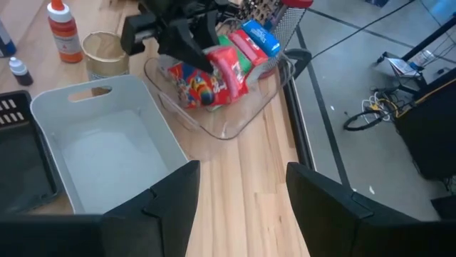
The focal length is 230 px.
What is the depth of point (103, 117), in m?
0.372
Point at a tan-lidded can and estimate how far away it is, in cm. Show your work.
Position in the image: (107, 57)
Opposite edges: (101, 31), (109, 76)
Apparent size = √((109 − 101)² + (76 − 31)²) = 46 px
Physical size ≈ 6.3 cm
Depth = focal length × physical size / apparent size = 230 × 6.3 / 46 = 31.5 cm
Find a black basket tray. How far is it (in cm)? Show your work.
Position in the image: (30, 186)
Opposite edges: (30, 97), (30, 208)
Apparent size = 208 − 97 = 111 px
Physical size ≈ 14.2 cm
Depth = focal length × physical size / apparent size = 230 × 14.2 / 111 = 29.4 cm
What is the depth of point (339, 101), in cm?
205.8
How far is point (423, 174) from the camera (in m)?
1.938
